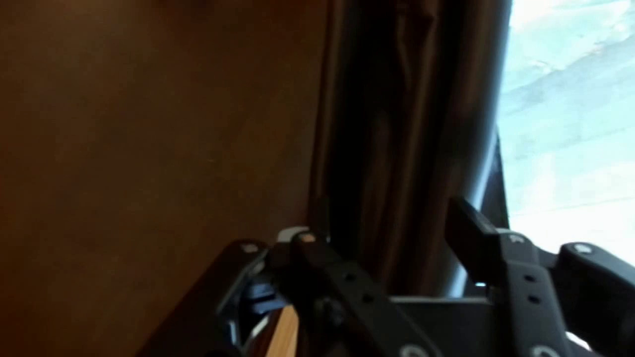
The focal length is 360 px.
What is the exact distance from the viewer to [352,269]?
9.9 cm

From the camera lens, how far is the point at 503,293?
0.305 ft

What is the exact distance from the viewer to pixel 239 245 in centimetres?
11.5

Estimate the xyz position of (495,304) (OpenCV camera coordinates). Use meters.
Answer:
(0.046, 0.033, 0.096)

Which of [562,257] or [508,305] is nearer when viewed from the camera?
[508,305]

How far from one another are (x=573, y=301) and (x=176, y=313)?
118 mm

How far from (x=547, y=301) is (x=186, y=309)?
0.286ft

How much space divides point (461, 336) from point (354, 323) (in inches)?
1.01

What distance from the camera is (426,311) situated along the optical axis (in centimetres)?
9.2

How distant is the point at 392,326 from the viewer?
2.97 inches

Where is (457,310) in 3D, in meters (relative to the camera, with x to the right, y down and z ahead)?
(0.035, 0.033, 0.092)

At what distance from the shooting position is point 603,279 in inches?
4.13

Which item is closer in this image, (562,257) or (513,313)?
(513,313)

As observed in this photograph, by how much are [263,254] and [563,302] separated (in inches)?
3.80

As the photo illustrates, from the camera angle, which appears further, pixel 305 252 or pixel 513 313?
pixel 305 252

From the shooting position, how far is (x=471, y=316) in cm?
9.0

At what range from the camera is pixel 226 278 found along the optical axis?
10.1 centimetres

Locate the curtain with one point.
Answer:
(401, 138)
